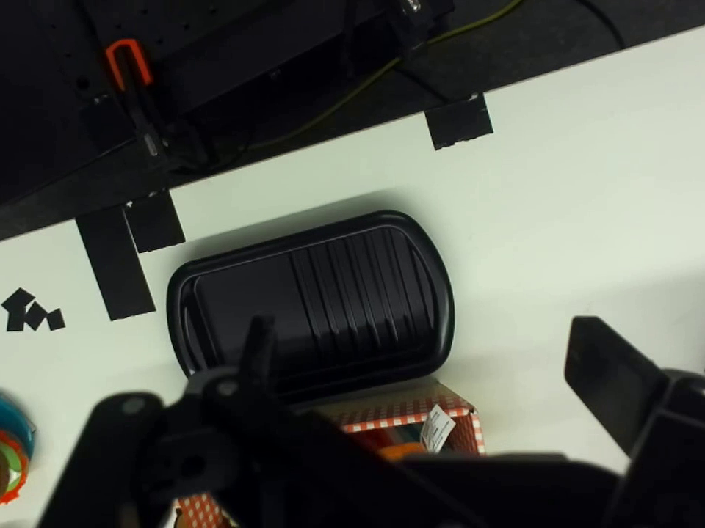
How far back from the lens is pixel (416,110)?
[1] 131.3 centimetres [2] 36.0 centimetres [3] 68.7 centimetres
1

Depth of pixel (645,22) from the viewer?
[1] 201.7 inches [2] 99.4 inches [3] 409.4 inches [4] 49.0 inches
4

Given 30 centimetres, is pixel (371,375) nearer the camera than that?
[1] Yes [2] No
2

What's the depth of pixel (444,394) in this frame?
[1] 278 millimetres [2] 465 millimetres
2

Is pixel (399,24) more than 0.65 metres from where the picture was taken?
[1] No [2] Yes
1

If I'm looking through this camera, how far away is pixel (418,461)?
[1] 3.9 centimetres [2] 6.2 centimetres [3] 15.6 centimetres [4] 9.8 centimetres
4

